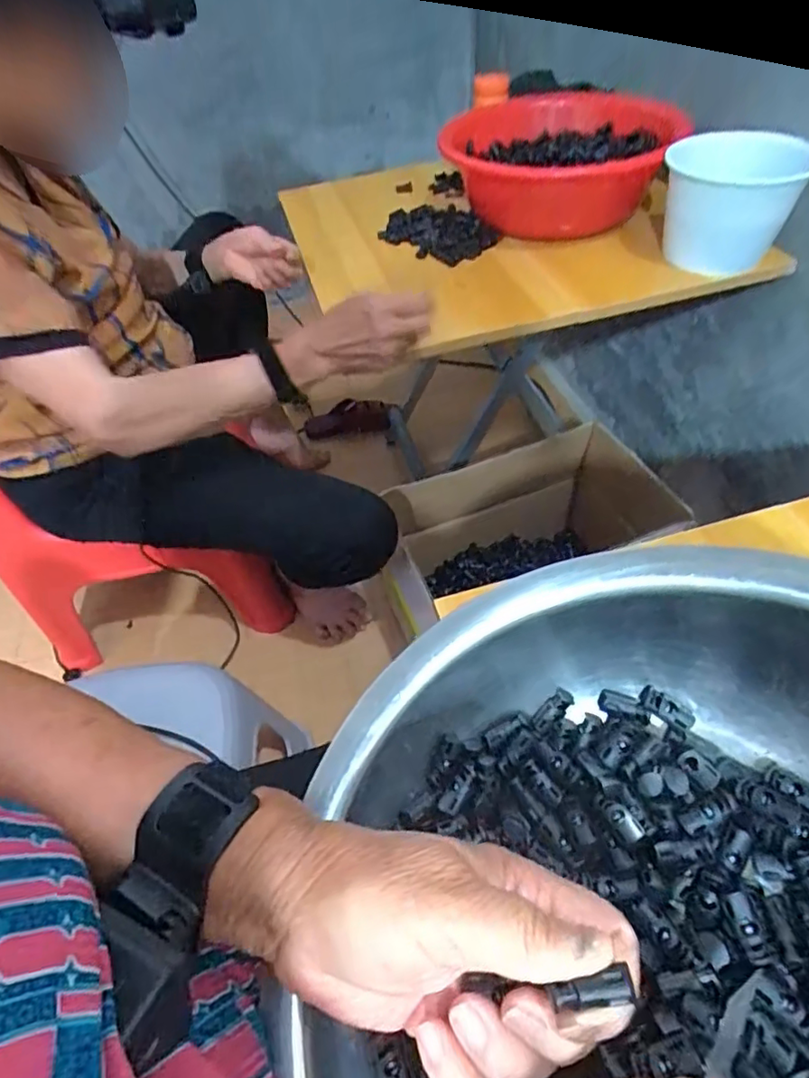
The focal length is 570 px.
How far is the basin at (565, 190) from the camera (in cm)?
86.9
